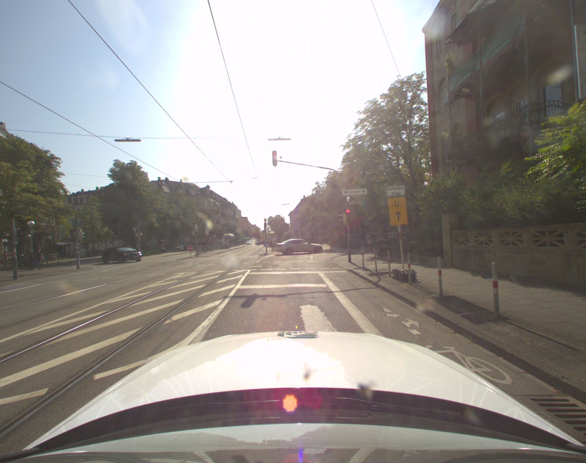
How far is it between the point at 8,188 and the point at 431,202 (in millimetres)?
31986

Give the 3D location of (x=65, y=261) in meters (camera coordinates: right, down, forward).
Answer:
(-35.28, 4.58, 38.62)

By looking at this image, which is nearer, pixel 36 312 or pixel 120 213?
pixel 36 312

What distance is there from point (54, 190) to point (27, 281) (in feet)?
77.0

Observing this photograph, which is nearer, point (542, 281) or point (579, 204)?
point (579, 204)

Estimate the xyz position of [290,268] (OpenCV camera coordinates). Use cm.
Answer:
(-15, 186, 1246)

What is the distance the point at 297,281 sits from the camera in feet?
29.2

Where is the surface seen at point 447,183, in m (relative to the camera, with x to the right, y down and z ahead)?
(5.81, -1.76, 9.37)

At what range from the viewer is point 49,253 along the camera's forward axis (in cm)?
4307

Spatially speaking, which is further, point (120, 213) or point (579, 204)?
point (120, 213)

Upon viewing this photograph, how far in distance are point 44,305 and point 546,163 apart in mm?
13781

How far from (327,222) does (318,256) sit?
14.3 m

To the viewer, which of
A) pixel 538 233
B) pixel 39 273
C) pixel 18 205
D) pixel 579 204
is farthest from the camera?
pixel 18 205

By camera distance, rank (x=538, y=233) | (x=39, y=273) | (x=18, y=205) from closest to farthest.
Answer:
(x=538, y=233) < (x=39, y=273) < (x=18, y=205)

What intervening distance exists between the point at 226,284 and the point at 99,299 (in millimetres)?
3548

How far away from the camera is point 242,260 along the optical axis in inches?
739

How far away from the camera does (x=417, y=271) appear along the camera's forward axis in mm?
9052

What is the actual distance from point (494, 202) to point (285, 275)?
25.1 ft

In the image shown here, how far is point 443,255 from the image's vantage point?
9.76 meters

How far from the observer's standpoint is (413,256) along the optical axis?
11907mm

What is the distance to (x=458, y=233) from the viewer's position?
29.7 ft

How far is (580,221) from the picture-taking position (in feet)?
19.2

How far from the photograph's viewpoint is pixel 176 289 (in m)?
7.98
